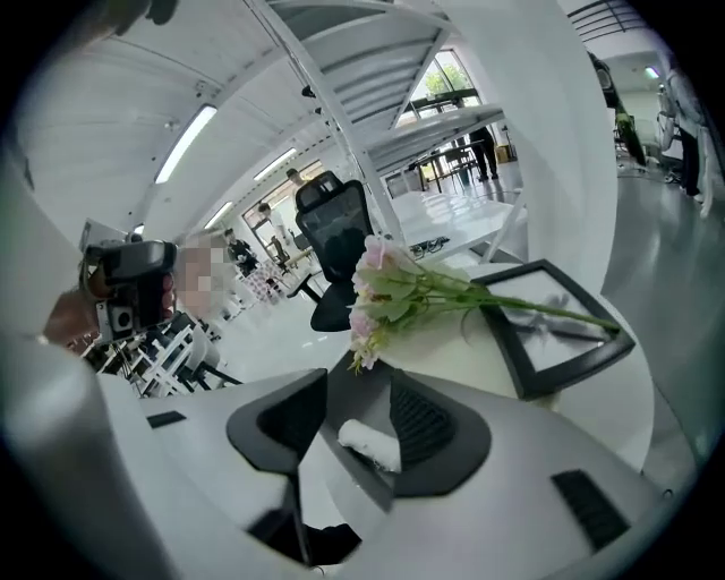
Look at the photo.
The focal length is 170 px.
Of the spot at (276, 272) and the spot at (378, 267), the one nearer the lens is the spot at (378, 267).
The depth at the spot at (292, 138) is 297.2 centimetres.
The z-distance from the camera to the spot at (303, 219) is 113.4 centimetres.
